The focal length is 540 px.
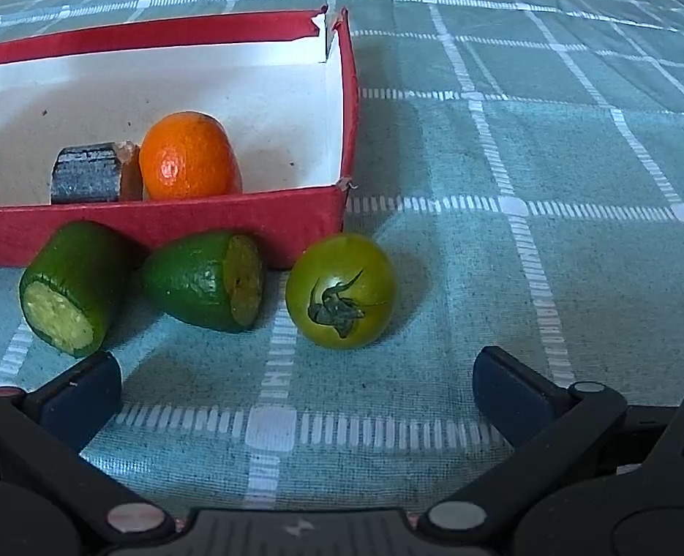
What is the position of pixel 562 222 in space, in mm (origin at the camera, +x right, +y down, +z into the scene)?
(92, -21, 214)

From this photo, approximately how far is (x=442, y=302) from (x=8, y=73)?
318 millimetres

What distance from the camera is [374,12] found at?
0.41 meters

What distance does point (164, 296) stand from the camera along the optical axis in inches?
6.37

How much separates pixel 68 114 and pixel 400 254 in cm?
21.0

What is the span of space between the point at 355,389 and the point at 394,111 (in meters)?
0.17

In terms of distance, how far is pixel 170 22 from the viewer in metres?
0.30

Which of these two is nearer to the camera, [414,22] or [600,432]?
[600,432]

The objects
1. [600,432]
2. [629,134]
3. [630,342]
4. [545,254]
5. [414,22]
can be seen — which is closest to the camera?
[600,432]

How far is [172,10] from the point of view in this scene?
16.90 inches

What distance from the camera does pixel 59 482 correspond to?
62 mm

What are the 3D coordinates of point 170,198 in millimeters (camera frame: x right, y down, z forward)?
(-59, -27, 182)

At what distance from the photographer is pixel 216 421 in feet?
0.48

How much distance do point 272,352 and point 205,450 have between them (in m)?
0.04

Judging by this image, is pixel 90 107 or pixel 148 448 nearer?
pixel 148 448

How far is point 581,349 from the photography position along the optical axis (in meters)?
0.17

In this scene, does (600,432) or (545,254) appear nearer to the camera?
(600,432)

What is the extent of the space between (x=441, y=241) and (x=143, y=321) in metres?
0.11

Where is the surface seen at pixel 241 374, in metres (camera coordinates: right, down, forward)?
(-0.029, 0.029, 0.159)

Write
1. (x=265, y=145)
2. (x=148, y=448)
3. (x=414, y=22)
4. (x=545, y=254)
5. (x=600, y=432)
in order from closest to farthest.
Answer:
(x=600, y=432) < (x=148, y=448) < (x=545, y=254) < (x=265, y=145) < (x=414, y=22)

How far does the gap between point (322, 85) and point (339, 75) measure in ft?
0.06

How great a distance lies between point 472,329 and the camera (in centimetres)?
17.4

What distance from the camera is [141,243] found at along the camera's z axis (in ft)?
0.57
